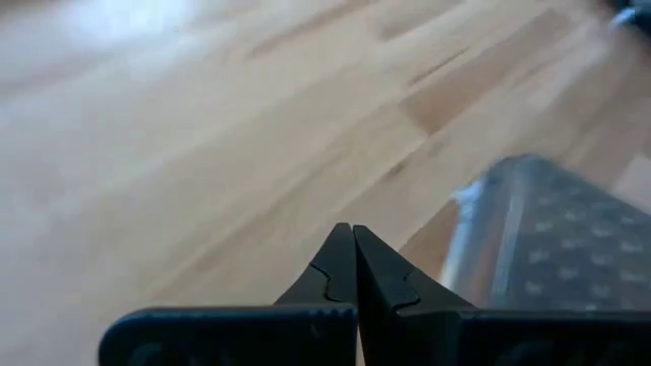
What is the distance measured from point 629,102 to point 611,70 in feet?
0.135

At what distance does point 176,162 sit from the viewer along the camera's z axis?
0.193 metres

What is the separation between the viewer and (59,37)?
209 mm

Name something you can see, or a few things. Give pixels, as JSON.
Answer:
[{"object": "box", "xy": [555, 244]}]

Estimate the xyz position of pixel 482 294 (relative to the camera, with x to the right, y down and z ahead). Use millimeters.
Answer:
(84, 59, 178)

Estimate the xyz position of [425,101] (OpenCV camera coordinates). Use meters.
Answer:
(0.077, -0.067, 0.259)

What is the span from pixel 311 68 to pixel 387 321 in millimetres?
215

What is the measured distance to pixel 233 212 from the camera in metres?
0.189

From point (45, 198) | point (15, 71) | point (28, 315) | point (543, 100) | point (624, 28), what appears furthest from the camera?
point (624, 28)

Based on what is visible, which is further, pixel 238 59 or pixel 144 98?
pixel 238 59

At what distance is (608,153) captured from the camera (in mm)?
287

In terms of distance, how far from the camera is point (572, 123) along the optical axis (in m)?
0.292

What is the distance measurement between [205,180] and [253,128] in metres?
0.046

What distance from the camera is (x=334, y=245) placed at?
88 millimetres

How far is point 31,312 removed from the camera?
5.85 inches

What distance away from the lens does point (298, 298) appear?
61mm

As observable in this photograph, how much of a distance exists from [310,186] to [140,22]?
0.547ft

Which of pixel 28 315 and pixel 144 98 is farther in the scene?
pixel 144 98
